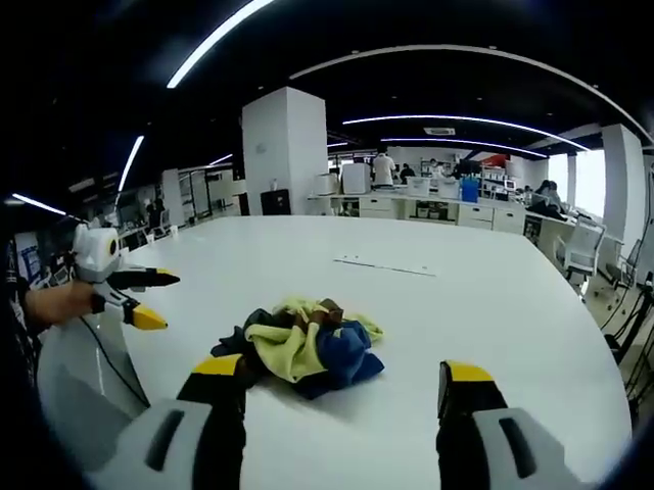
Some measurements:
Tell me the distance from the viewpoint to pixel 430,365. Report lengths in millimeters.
247 millimeters

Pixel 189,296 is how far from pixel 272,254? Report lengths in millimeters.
318 millimeters

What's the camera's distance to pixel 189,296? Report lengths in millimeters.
452 millimeters

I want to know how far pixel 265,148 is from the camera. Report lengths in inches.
107.4 inches

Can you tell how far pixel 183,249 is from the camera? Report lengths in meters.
0.886 meters

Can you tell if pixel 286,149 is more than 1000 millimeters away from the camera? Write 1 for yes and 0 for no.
1

